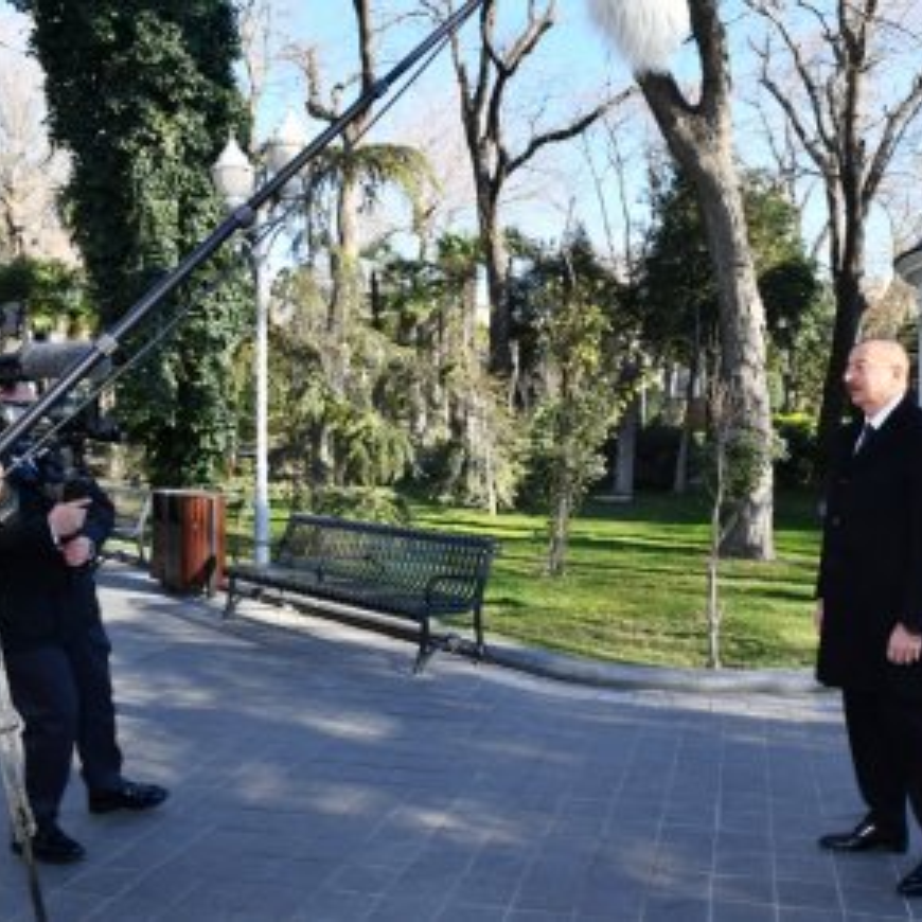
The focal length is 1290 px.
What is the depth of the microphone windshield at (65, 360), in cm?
362.5
